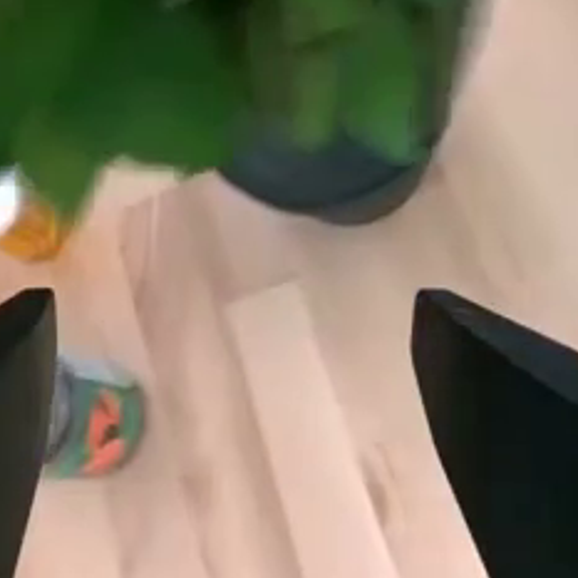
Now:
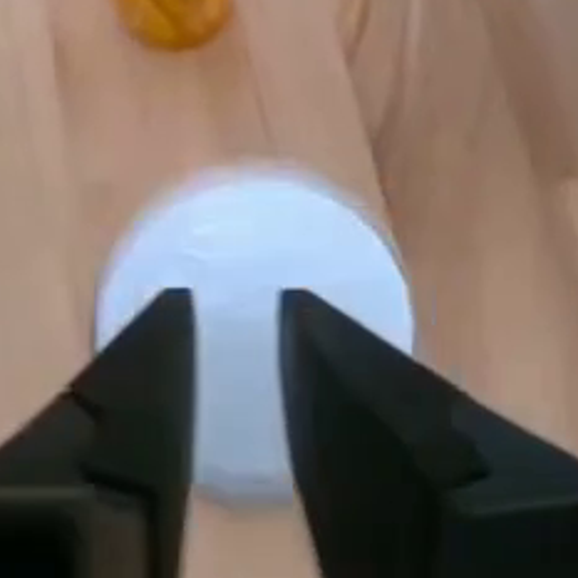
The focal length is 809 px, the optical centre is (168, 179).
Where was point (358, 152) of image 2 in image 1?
[129, 304]
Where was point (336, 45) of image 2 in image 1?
[117, 247]
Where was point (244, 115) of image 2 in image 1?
[75, 291]
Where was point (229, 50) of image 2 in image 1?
[63, 258]
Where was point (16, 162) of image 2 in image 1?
out of view
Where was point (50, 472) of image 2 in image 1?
on the gripper
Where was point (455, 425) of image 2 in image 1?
on the gripper
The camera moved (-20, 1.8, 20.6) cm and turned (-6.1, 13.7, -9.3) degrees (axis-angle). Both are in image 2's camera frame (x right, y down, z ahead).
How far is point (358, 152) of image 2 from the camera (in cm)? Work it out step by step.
Match in image 1: (129, 304)
Lens distortion: small
Corrected for the turn = (129, 304) rotated by (6.1, -13.7, 9.3) degrees = (-83, 196)
Parallax in x = -83 - 358 = -441 px
Pixels from centre = -83 - 168 = -251 px
Depth = (focal length * move right - pixels from centre * move ahead) / parallax = (809 * (-20) - (-251) * 20.6) / (-441) = (-16180 - (-5170.6)) / (-441) = -11009.4 / (-441) = 25.0 cm
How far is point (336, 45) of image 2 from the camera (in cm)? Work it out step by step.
Match in image 1: (117, 247)
Lens distortion: small
Corrected for the turn = (117, 247) rotated by (6.1, -13.7, 9.3) degrees = (-87, 136)
Parallax in x = -87 - 336 = -423 px
Pixels from centre = -87 - 168 = -255 px
Depth = (focal length * move right - pixels from centre * move ahead) / parallax = (809 * (-20) - (-255) * 20.6) / (-423) = (-16180 - (-5253)) / (-423) = -10927 / (-423) = 25.8 cm
